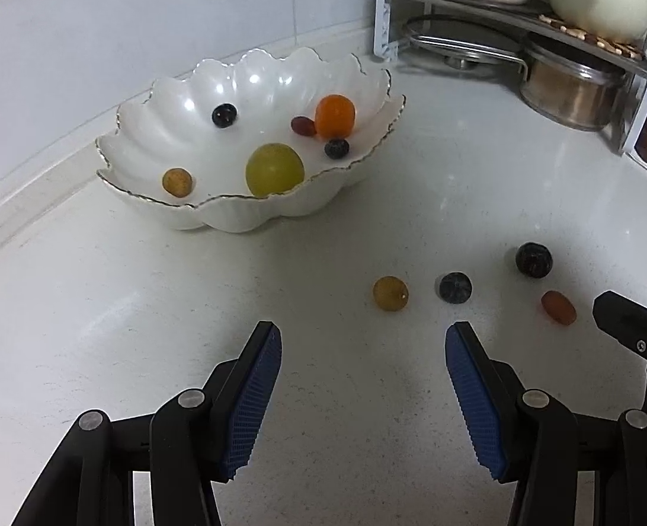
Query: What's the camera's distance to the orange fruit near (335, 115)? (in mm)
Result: about 326 mm
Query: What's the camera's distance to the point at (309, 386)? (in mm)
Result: about 212 mm
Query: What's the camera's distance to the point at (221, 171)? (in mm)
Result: about 339 mm
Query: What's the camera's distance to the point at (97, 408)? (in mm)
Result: about 201 mm
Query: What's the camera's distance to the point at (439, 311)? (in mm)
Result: about 238 mm
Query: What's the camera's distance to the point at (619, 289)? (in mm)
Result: about 229 mm
